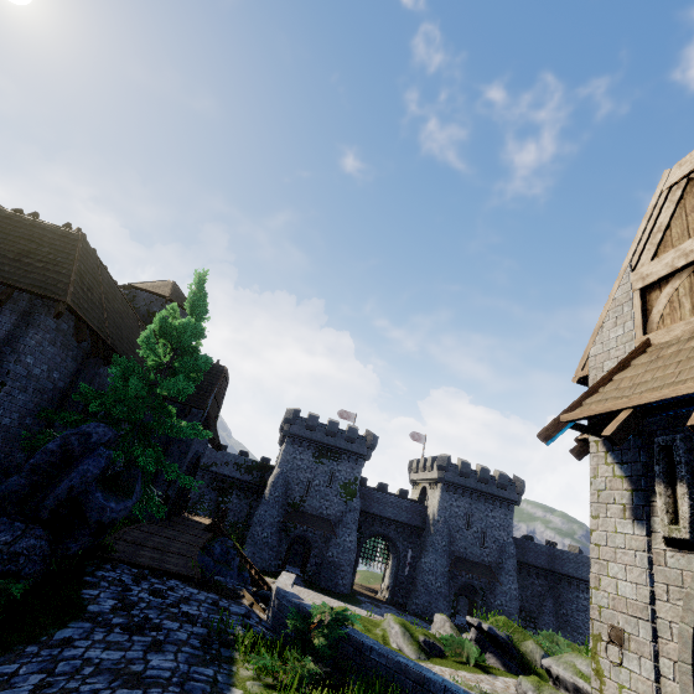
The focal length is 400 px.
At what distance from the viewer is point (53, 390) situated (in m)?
12.4

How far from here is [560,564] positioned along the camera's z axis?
1964 inches

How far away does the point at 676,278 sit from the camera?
6.03m

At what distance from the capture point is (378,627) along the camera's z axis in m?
20.3

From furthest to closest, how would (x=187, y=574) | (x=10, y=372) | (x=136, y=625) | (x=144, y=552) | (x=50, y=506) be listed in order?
(x=144, y=552), (x=187, y=574), (x=10, y=372), (x=50, y=506), (x=136, y=625)

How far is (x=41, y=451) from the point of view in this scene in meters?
9.98

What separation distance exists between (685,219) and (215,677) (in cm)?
1007

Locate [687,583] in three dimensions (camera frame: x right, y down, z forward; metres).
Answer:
(3.80, 2.64, 4.72)

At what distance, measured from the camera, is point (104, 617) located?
762 centimetres

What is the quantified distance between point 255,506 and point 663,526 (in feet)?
157

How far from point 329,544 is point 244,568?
1088 inches

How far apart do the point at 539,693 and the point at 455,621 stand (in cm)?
3994

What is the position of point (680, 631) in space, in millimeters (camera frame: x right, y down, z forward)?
(3463, 2953, 4402)

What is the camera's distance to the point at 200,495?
46.6m

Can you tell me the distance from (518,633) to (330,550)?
2616 centimetres

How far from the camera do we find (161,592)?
914 cm

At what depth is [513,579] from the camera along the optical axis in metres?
47.8

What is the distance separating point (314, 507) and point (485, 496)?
21368 millimetres

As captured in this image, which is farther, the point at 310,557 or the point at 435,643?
the point at 310,557

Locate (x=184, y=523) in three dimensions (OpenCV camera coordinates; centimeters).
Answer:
(-916, 982, 2225)

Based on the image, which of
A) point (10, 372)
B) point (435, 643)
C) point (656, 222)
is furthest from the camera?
point (435, 643)

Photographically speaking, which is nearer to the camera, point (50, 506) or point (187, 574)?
point (50, 506)

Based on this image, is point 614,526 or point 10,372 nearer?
point 614,526
